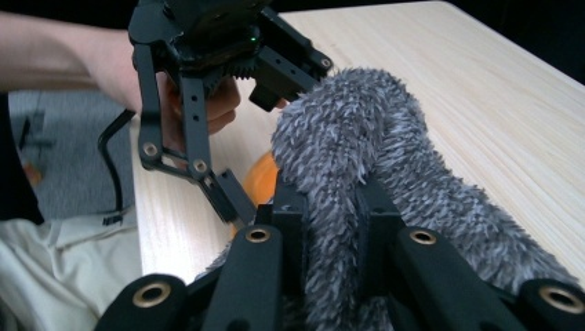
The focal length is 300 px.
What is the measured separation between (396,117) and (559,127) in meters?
0.409

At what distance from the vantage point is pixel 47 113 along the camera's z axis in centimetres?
126.3

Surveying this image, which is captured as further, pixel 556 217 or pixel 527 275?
pixel 556 217

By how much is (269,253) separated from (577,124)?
1.560 ft

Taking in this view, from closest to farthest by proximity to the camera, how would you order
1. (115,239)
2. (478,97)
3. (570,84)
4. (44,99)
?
(115,239) < (478,97) < (570,84) < (44,99)

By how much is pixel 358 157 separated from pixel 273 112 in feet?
0.868

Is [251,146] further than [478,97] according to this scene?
No

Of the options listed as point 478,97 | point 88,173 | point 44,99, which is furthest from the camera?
point 44,99

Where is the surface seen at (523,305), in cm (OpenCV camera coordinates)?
(4.2, 2.6, 5.5)

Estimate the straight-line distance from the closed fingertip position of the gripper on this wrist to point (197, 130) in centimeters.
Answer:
6.6

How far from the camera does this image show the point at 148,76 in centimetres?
13.8

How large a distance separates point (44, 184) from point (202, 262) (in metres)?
1.148

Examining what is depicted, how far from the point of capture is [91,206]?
1002mm

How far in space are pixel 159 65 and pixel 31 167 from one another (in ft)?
3.929

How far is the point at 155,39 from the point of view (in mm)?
141

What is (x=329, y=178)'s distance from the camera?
0.082 metres

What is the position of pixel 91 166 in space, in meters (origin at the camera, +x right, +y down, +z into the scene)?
(-0.748, 0.003, 1.113)

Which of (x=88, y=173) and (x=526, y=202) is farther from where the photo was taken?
(x=88, y=173)

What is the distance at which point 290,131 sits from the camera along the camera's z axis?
0.087 metres

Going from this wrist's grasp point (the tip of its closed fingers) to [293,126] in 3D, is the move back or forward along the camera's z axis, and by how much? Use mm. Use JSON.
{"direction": "back", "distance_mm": 25}

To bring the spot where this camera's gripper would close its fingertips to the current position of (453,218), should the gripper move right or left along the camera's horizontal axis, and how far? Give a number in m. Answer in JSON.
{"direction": "right", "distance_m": 0.037}

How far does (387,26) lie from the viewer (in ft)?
1.657

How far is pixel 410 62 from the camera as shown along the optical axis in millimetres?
435

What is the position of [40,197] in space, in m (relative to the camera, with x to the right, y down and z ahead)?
(-0.852, 0.110, 1.008)

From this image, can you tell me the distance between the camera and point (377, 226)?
2.83 inches

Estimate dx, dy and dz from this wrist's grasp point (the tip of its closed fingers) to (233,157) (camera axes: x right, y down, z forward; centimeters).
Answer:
(-6.5, -1.4, 17.7)
